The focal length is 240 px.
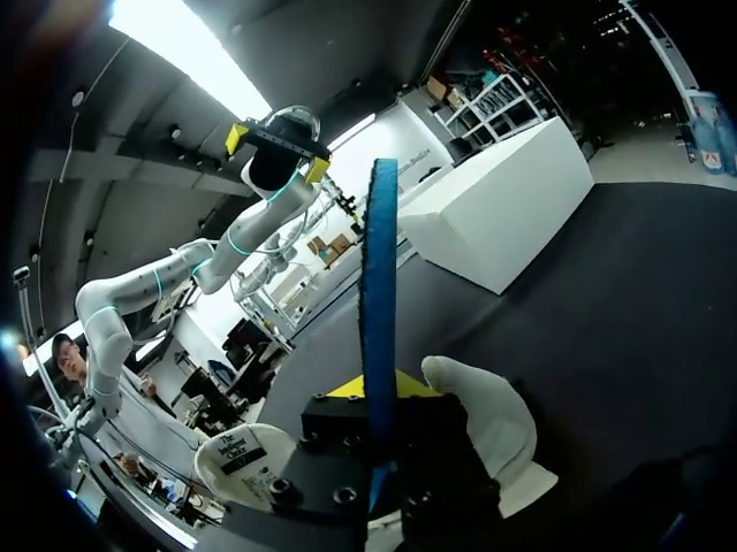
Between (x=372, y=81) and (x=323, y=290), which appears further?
(x=372, y=81)

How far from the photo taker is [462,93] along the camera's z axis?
274.7 cm

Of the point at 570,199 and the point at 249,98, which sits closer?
the point at 570,199

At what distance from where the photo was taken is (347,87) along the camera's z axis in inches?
142.87

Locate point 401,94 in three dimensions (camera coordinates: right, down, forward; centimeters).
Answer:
(31.7, -390.4, 389.4)

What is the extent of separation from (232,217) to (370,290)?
18.026 ft

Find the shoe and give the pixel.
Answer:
[489, 426]

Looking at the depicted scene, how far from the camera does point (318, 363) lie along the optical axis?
0.595m

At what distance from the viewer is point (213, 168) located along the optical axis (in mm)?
2608

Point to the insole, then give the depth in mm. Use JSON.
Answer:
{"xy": [378, 266], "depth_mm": 75}

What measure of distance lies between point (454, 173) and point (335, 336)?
21.94 inches

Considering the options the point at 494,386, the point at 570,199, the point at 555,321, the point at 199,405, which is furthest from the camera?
the point at 199,405

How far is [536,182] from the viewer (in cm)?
26.8

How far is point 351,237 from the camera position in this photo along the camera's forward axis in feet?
14.433

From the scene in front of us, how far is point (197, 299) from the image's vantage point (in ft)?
14.749

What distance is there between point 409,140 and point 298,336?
452.9 cm

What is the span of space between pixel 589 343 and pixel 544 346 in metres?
0.048

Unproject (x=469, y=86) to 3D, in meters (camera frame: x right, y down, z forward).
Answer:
(1.215, -2.870, 2.508)

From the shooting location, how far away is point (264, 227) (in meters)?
0.504
